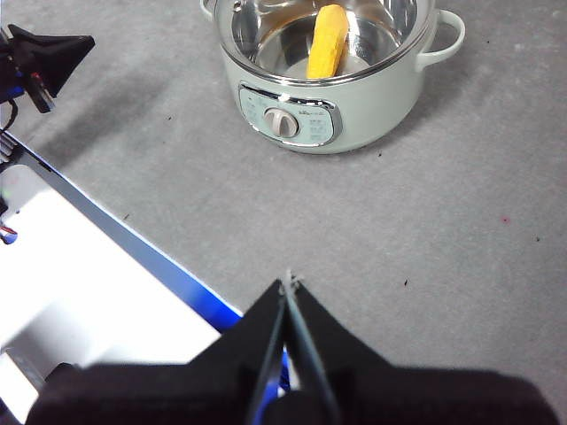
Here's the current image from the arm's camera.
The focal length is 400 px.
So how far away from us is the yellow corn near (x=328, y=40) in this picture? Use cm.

47.8

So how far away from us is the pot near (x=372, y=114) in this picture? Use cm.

43.5

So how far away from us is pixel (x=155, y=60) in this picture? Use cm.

62.6

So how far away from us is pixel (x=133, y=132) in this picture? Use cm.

56.6

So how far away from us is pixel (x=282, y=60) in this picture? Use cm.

54.2

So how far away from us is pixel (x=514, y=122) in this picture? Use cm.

49.5

